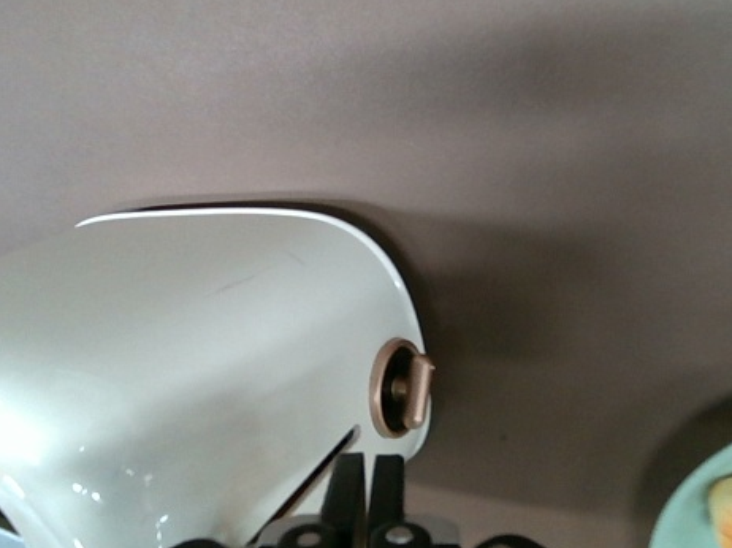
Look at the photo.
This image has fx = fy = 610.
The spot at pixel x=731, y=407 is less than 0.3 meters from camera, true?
yes
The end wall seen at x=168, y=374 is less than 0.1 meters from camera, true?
no
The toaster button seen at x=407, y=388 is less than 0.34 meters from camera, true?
yes
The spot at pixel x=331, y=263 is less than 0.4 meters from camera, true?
yes
